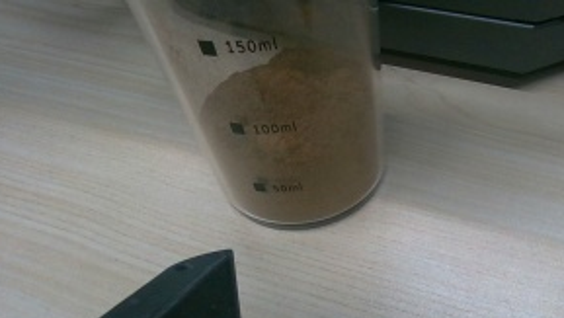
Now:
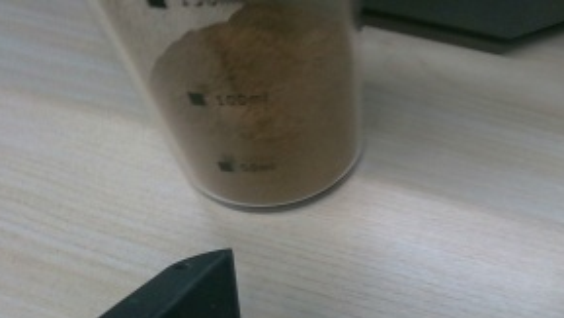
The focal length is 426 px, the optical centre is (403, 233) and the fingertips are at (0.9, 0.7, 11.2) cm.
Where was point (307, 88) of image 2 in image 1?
[332, 119]
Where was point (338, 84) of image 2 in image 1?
[359, 116]
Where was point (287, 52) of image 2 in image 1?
[316, 88]
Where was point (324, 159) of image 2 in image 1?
[347, 181]
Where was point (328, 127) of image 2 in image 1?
[347, 150]
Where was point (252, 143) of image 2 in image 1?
[283, 166]
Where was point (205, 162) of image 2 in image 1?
[242, 183]
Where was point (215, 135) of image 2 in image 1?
[252, 159]
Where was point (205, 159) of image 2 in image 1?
[242, 180]
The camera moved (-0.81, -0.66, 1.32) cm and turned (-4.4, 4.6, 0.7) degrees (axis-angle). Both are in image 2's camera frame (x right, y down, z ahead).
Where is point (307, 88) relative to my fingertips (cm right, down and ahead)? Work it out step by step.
In image 1: (332, 119)
Lens distortion: small
Corrected for the turn = (332, 119) rotated by (4.4, -4.6, -0.7) degrees = (292, 82)
Parallax in x = 292 - 307 = -15 px
Pixels from centre = 292 - 403 = -111 px
Depth = (focal length * move right - pixels from centre * move ahead) / parallax = (426 * (-0.81) - (-111) * 1.32) / (-15) = (-345.06 - (-146.52)) / (-15) = -198.54 / (-15) = 13.2 cm
Right of the camera = (x - centre x) * depth / focal length = (307 - 403) * 13.2 / 426 = -3.0 cm
Down from the camera = (y - centre y) * depth / focal length = (88 - 233) * 13.2 / 426 = -4.5 cm
From the fingertips = (right, down, depth) - fingertips = (-3.0, -4.5, 13.2) - (0.9, 0.7, 11.2) = (-3.9, -5.2, 2.0) cm
Between the fingers? no
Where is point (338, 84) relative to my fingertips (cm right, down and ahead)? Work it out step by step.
In image 1: (359, 116)
Lens distortion: small
Corrected for the turn = (359, 116) rotated by (4.4, -4.6, -0.7) degrees = (321, 79)
Parallax in x = 321 - 338 = -17 px
Pixels from centre = 321 - 403 = -82 px
Depth = (focal length * move right - pixels from centre * move ahead) / parallax = (426 * (-0.81) - (-82) * 1.32) / (-17) = (-345.06 - (-108.24)) / (-17) = -236.82 / (-17) = 13.9 cm
Right of the camera = (x - centre x) * depth / focal length = (338 - 403) * 13.9 / 426 = -2.1 cm
Down from the camera = (y - centre y) * depth / focal length = (84 - 233) * 13.9 / 426 = -4.9 cm
From the fingertips = (right, down, depth) - fingertips = (-2.1, -4.9, 13.9) - (0.9, 0.7, 11.2) = (-3.0, -5.6, 2.7) cm
Between the fingers? no
